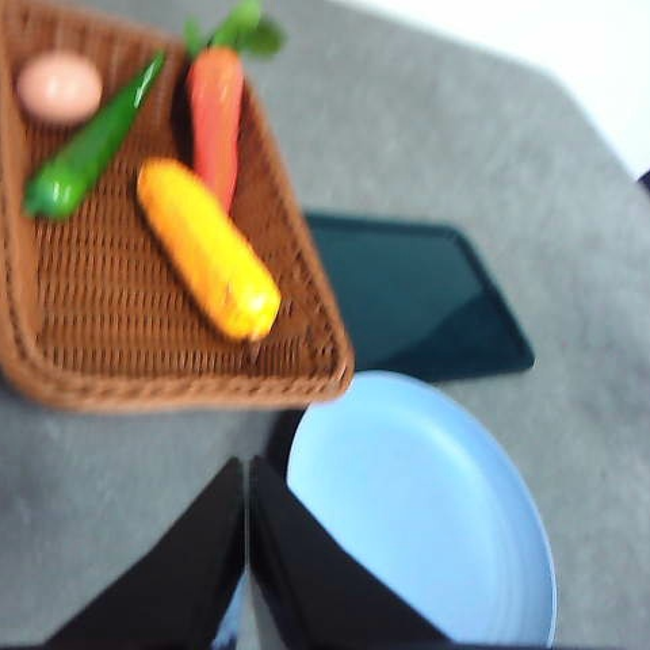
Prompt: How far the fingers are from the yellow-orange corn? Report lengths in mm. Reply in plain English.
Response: My estimate: 260 mm.

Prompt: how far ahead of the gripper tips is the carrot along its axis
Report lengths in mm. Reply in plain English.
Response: 352 mm from the fingertips.

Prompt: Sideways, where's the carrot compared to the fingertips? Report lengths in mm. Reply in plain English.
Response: From here, 24 mm left.

